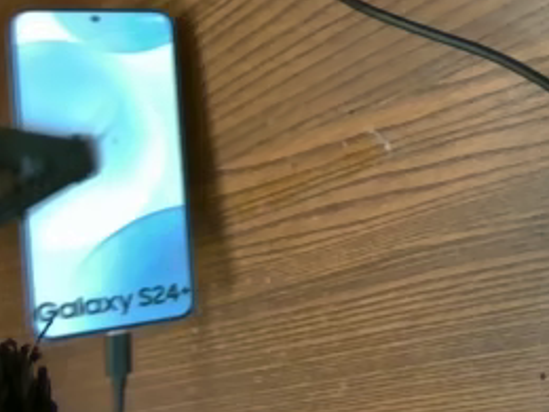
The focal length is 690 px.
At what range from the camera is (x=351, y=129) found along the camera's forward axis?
33.9cm

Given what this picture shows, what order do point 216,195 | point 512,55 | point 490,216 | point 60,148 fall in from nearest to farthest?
point 512,55 → point 490,216 → point 60,148 → point 216,195

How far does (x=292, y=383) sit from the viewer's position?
0.396 m

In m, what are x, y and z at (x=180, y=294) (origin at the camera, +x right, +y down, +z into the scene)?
(-0.045, 0.043, 0.361)

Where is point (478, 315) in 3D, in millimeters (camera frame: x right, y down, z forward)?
(98, 53, 325)

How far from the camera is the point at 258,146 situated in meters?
0.372

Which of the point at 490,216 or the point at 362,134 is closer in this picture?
the point at 490,216

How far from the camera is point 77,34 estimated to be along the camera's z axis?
349mm

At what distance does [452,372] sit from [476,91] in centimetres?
14.1

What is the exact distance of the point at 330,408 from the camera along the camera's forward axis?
1.266ft

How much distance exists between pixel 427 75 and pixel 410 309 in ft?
0.387

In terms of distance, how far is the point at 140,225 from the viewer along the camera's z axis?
0.357m

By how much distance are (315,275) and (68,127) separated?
143 mm

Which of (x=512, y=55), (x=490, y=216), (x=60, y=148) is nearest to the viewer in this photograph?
(x=512, y=55)

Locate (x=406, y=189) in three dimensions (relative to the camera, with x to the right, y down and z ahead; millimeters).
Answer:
(65, -8, 330)

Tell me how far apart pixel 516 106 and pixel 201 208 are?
0.621 feet

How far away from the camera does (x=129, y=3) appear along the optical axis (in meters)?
0.398

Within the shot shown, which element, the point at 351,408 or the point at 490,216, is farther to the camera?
the point at 351,408

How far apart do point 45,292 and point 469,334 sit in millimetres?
202

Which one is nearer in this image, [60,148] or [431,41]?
[431,41]

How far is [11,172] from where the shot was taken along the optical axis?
0.326m

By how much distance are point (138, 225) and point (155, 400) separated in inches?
5.87

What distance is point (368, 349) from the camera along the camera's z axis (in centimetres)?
36.3
